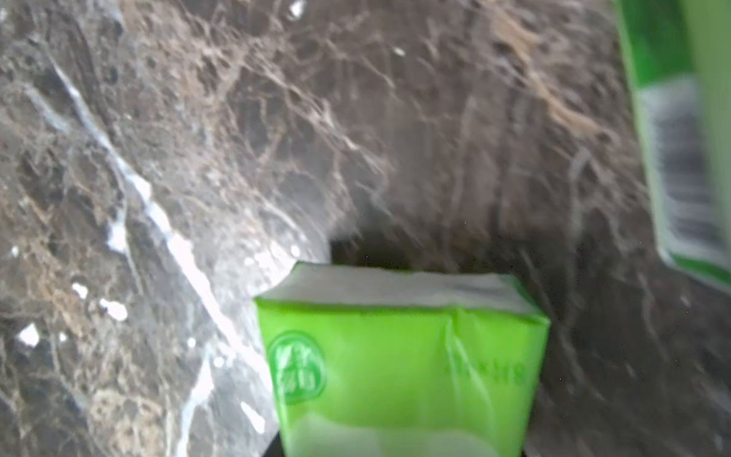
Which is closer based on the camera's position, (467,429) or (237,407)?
(467,429)

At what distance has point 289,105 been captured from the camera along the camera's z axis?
10.5cm

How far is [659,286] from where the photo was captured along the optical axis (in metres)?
0.094

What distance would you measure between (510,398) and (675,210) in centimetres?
5.0

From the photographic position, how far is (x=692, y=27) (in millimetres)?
65

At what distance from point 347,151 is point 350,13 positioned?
3.1 cm

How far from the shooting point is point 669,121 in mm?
76

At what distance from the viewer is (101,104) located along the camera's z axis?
11.6 centimetres

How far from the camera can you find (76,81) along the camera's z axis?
0.117 m

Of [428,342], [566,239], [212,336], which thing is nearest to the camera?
[428,342]

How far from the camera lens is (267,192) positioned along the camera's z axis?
0.110 m

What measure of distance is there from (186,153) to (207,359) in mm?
54

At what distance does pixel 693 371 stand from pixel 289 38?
0.400 ft

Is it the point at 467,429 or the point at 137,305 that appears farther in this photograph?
the point at 137,305

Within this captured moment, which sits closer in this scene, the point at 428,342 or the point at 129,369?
the point at 428,342

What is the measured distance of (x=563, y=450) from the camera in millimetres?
105

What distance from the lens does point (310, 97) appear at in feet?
0.340

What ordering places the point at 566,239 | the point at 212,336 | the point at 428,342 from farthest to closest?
the point at 212,336 > the point at 566,239 > the point at 428,342

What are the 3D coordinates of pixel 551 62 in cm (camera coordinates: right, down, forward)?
(4.3, -3.6, 9.1)

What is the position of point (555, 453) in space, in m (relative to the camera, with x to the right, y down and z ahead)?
(0.048, 0.052, 0.105)

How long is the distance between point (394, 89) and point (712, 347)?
9.3 centimetres

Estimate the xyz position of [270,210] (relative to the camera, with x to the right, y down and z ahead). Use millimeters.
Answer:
(-25, -5, 111)

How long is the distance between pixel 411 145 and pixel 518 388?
0.180 feet
